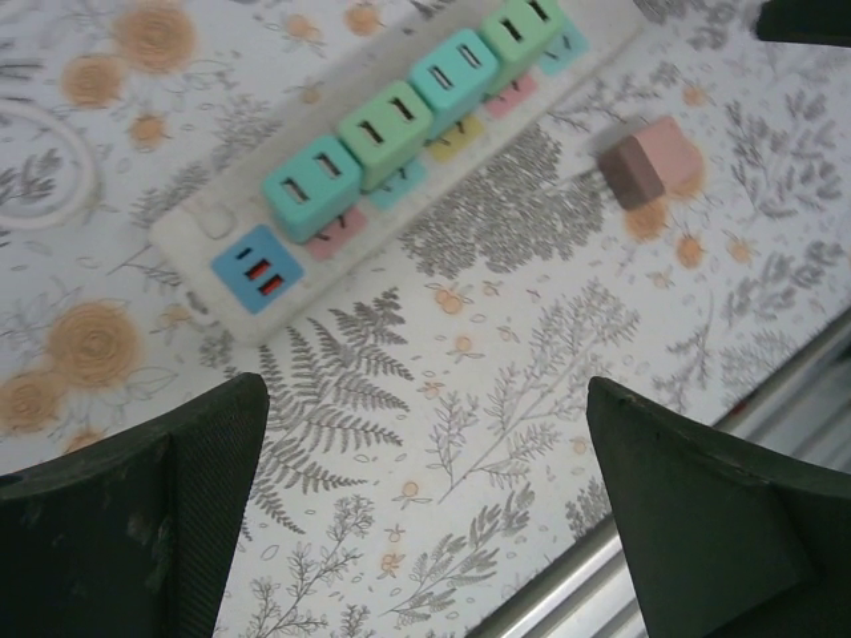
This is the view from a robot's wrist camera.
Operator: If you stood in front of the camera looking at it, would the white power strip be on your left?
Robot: no
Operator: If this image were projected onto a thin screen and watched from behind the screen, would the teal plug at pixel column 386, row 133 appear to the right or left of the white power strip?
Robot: left
